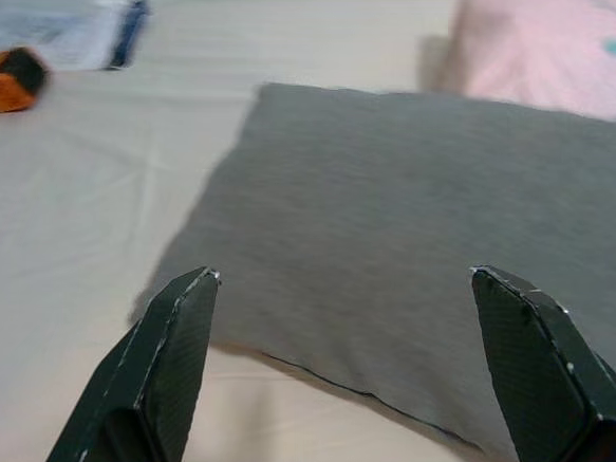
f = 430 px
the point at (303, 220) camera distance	29.8 centimetres
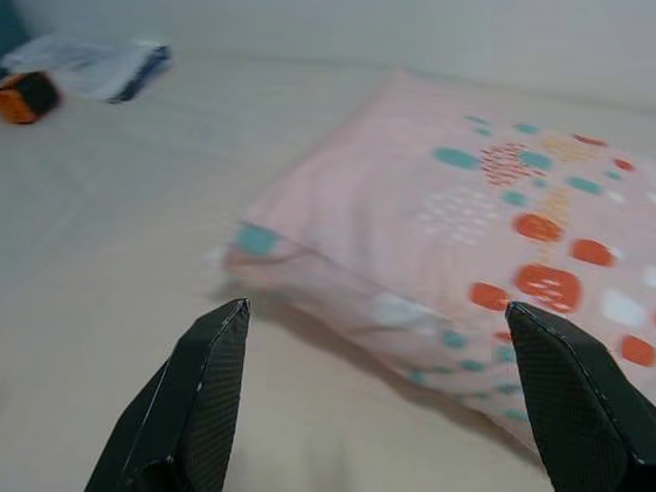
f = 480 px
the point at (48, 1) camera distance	99.2 centimetres
